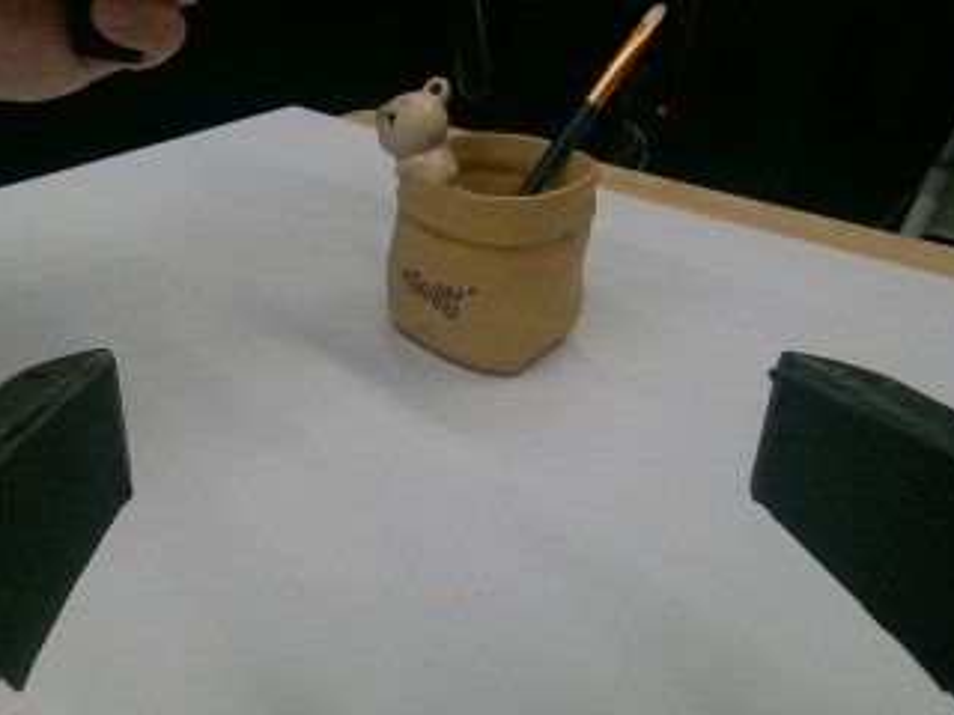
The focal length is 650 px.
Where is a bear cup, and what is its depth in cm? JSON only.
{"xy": [487, 257], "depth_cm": 23.6}
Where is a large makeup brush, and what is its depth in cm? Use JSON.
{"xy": [579, 126], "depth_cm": 25.3}
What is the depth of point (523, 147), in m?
0.275
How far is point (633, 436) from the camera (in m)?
0.235
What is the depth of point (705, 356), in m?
0.274
